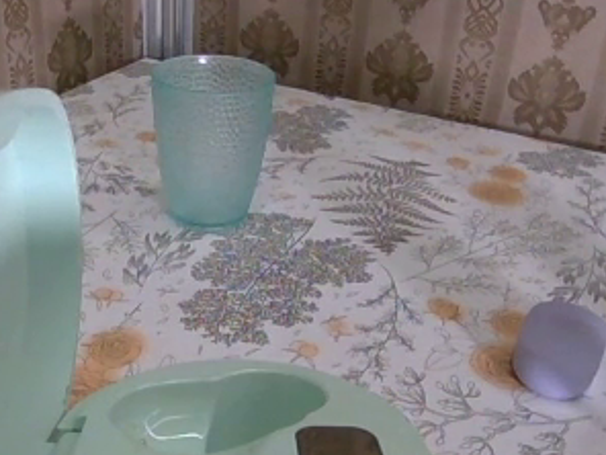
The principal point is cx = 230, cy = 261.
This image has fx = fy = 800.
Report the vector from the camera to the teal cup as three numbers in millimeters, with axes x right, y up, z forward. (-11, 93, 463)
